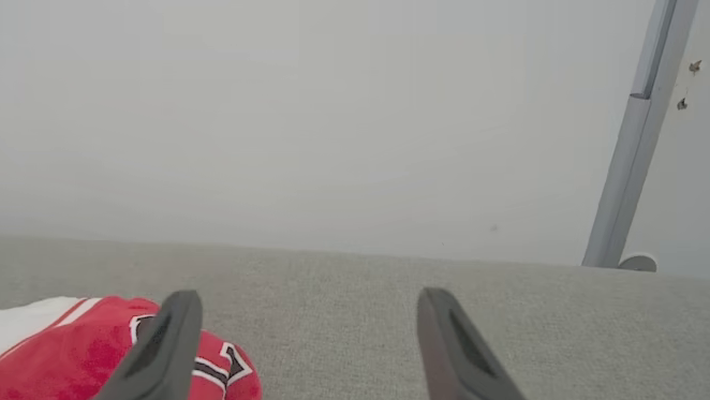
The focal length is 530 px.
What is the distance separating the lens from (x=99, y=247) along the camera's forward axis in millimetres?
441

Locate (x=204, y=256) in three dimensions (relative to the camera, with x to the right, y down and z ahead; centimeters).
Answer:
(-12.3, 4.7, 42.6)

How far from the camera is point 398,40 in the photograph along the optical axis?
53.1 centimetres

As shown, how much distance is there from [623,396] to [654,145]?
1.315 feet

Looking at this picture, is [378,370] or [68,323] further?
[378,370]

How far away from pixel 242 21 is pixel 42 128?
26.3cm

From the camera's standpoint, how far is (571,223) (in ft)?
2.00

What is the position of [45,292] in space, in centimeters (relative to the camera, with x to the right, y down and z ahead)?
(-22.7, 6.8, 36.8)

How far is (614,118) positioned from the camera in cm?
56.3

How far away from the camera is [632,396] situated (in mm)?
307

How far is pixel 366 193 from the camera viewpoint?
0.60 meters

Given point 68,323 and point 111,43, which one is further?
point 111,43

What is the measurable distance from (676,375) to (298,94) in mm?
395

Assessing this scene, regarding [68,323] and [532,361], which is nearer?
[68,323]

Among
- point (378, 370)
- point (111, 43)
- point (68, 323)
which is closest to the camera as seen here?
point (68, 323)

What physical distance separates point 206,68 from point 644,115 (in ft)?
1.53

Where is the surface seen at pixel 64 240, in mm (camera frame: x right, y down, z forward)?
(-257, 36, 447)

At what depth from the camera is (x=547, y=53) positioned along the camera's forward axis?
537 mm

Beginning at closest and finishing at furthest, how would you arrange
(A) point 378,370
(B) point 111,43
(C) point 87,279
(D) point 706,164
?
1. (A) point 378,370
2. (C) point 87,279
3. (B) point 111,43
4. (D) point 706,164

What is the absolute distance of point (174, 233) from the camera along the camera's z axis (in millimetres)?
621

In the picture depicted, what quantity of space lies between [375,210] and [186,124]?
0.755 feet

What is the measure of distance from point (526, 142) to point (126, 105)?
42.5 centimetres

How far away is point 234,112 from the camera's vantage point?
561mm
